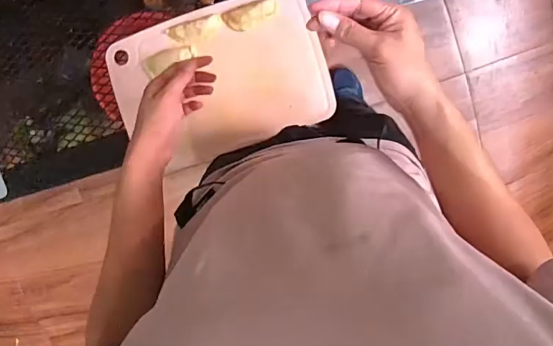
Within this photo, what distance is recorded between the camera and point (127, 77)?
69.5 cm

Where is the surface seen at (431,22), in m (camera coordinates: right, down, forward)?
(0.557, -0.523, 1.436)

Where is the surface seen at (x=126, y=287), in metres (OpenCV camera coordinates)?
(-0.159, 0.127, 0.447)

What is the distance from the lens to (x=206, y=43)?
2.210 feet

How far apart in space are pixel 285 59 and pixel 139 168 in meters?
0.323

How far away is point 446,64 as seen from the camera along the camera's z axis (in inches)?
58.31

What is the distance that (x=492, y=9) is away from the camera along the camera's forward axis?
135.8 cm

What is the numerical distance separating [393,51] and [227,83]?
0.356m

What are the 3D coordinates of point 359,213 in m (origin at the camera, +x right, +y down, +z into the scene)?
(0.064, 0.032, 0.338)

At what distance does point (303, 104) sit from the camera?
2.320ft

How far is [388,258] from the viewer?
285 mm

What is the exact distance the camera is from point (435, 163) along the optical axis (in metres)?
0.423

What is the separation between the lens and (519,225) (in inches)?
15.43

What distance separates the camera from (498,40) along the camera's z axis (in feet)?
4.539
